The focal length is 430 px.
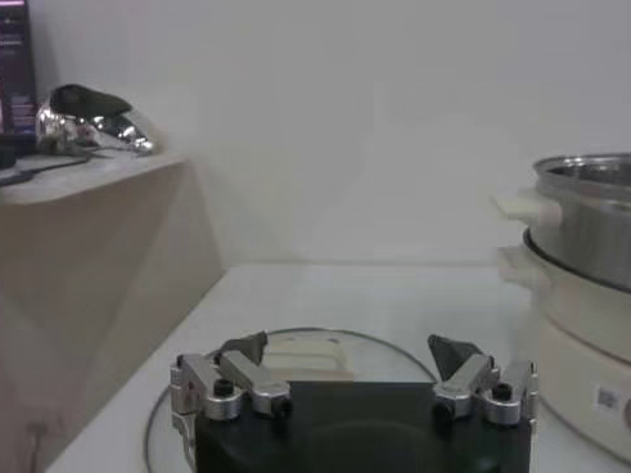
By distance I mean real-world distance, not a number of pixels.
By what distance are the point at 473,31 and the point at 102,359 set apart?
3.064 ft

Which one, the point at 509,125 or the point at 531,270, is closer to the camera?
the point at 531,270

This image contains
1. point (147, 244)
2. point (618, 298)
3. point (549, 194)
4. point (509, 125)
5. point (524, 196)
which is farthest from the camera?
point (147, 244)

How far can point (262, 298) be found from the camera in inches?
24.90

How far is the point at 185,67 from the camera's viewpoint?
2.361ft

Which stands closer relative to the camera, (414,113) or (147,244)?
(414,113)

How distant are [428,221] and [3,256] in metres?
0.846

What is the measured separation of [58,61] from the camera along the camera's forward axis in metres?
0.756

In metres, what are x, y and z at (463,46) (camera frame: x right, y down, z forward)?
(0.225, -0.287, 0.636)

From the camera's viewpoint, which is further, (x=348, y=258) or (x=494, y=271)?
(x=348, y=258)

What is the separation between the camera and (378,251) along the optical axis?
2.423 ft

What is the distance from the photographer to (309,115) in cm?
70.2

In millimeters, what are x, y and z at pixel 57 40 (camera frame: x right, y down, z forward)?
(-443, -336, 747)

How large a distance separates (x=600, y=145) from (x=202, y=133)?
2.132ft

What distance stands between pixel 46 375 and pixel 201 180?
0.585 m

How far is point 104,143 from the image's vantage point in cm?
68.8

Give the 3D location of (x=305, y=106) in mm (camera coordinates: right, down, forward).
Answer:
(-16, -213, 700)

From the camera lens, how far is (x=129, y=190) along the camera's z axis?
79.6 cm

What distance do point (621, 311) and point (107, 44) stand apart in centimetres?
81.6

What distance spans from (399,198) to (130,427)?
50.4 cm

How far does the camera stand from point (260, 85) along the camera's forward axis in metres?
0.705

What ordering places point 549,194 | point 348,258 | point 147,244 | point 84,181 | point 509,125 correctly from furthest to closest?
point 147,244
point 348,258
point 509,125
point 84,181
point 549,194

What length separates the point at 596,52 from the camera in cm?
61.0
